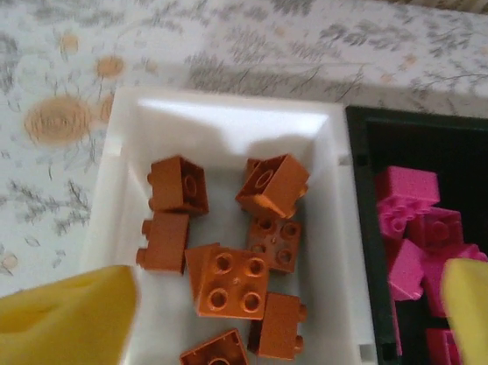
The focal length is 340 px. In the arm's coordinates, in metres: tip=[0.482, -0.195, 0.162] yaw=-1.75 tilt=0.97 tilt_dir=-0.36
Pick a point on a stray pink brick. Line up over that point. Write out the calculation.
Stray pink brick: pixel (434, 229)
Spot straight below the gripper: (245, 306)
Gap right in the image ≈ 0.132 m
Gap up in the image ≈ 0.051 m
Image right, in the arm's axes = (cos(yaw), sin(yaw)) = (cos(-1.75), sin(-1.75)) = (-0.178, -0.984)
Image up, in the arm's axes = (-sin(yaw), cos(yaw)) = (0.984, -0.178)
Move = gap right × image right + gap up × image up = 0.132 × (-0.178, -0.984) + 0.051 × (0.984, -0.178) = (0.027, -0.139) m
Goal = tip + move = (0.482, -0.195) + (0.027, -0.139) = (0.509, -0.334) m
Distance to move = √(0.027² + (-0.139)²) = 0.142 m
Lined up before moving (within 0.02 m)? 0.142 ≥ 0.02, so no
